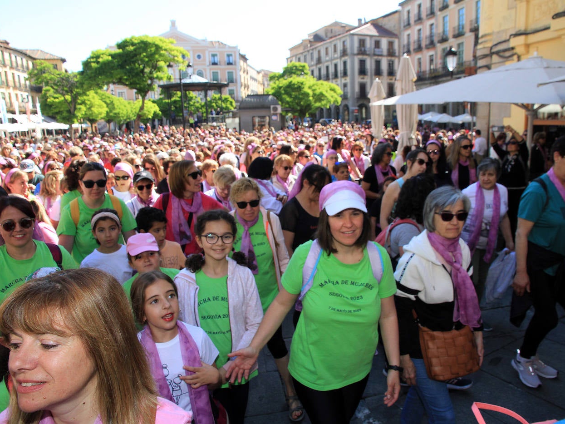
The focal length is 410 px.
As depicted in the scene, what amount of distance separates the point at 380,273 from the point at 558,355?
2.72m

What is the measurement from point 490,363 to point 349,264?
241 cm

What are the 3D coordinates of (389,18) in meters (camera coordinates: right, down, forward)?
(17.19, -31.08, 65.49)

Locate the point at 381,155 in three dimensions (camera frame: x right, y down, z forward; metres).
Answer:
(1.44, -0.83, 5.91)

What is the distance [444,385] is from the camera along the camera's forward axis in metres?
2.40

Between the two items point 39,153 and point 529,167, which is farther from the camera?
point 39,153

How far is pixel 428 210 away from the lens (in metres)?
2.62

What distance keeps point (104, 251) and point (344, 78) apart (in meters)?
66.8

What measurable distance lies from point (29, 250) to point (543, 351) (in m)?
4.44

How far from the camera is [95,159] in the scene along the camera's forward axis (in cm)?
781

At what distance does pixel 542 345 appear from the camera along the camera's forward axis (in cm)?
395

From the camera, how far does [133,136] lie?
20.4 metres

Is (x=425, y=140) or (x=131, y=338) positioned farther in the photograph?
(x=425, y=140)

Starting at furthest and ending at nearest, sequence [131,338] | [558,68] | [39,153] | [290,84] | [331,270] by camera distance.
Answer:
[290,84], [39,153], [558,68], [331,270], [131,338]

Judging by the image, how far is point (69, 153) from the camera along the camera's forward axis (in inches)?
386

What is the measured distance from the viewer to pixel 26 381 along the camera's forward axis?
1.10m

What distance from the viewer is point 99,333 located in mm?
1176

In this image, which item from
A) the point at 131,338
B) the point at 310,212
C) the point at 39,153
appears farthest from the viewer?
the point at 39,153

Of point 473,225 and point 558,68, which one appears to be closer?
point 473,225

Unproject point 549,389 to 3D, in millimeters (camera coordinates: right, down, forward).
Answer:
(2177, 1449, 3288)

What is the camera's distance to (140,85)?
3541 cm

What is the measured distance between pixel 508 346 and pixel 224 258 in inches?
120

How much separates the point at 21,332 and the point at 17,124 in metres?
32.6
